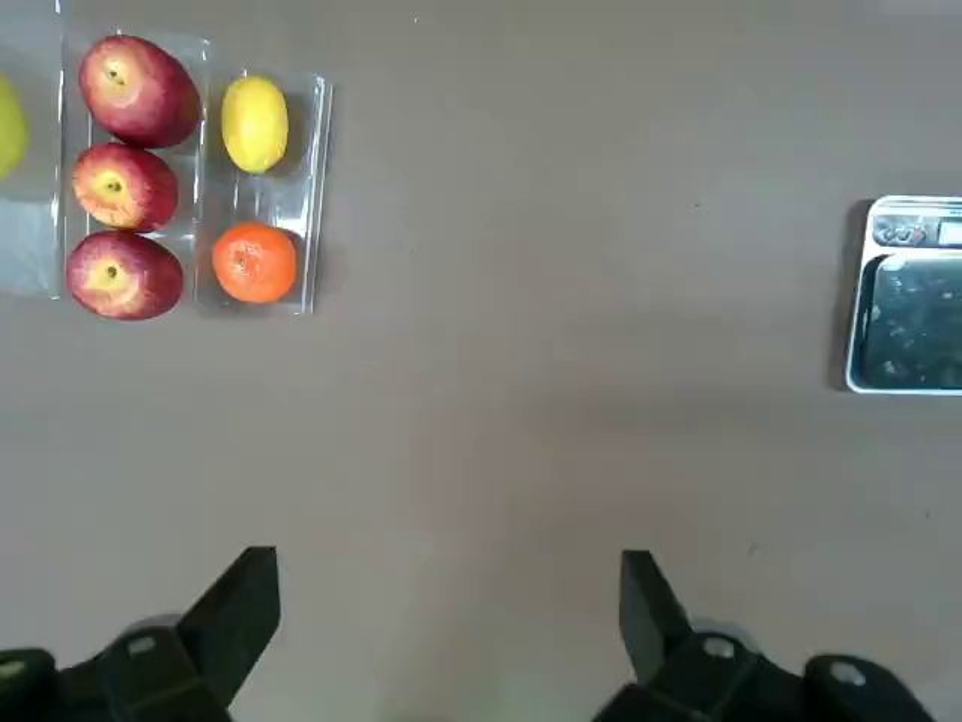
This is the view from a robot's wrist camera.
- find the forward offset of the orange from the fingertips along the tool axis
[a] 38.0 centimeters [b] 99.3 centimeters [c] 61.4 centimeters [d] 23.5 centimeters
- [a] 38.0 centimeters
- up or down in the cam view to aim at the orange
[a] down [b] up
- [b] up
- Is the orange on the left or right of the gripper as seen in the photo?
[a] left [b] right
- [a] left
